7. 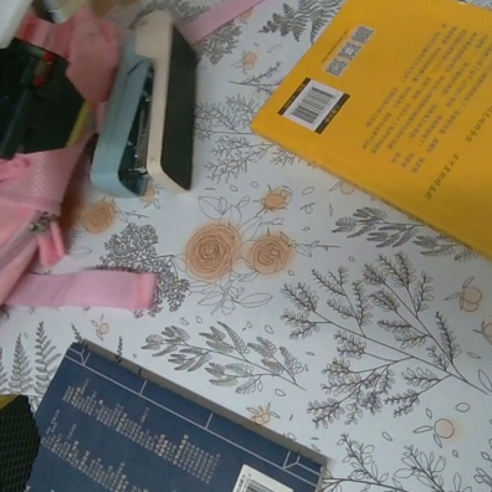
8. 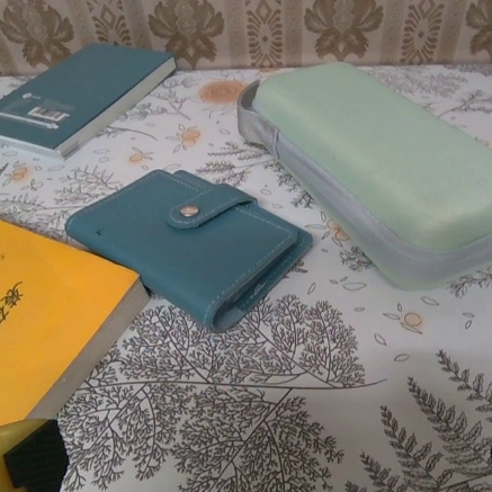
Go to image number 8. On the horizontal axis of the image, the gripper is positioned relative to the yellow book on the right.
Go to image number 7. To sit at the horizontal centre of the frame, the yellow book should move left.
